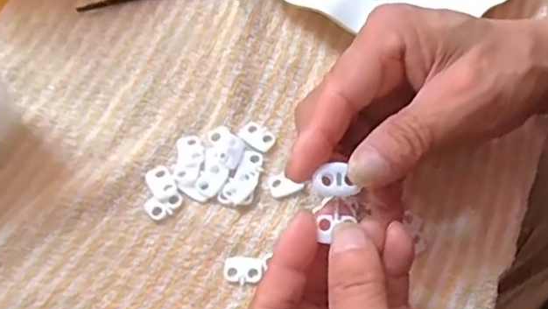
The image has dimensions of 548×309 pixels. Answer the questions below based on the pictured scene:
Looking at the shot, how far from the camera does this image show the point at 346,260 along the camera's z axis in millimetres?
230

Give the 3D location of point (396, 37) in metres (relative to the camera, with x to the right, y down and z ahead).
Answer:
(0.053, -0.050, 0.252)

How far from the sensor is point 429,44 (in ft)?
0.827

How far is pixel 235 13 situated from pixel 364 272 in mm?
193

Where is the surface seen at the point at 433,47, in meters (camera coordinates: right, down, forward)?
(0.069, -0.046, 0.252)

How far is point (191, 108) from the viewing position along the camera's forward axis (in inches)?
13.15

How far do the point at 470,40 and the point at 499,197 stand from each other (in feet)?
0.352

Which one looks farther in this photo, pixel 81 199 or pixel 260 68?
pixel 260 68

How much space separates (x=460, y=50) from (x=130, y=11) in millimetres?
200

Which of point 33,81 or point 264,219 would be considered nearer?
point 264,219

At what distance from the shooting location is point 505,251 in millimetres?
301

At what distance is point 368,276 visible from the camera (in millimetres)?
222

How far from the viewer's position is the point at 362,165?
0.816ft

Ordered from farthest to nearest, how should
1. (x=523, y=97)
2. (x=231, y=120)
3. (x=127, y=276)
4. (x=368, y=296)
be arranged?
(x=231, y=120)
(x=127, y=276)
(x=523, y=97)
(x=368, y=296)

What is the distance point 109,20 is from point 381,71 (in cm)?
17.9

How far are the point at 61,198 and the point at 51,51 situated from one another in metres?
0.091

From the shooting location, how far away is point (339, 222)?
0.251 m

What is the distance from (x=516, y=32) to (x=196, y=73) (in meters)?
0.175

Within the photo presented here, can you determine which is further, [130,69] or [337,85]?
[130,69]

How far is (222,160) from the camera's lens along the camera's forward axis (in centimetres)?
31.6

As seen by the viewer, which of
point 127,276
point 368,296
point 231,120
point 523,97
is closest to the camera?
point 368,296

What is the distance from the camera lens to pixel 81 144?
0.327 metres

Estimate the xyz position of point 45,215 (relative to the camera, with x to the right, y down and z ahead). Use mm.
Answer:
(-114, 31, 308)
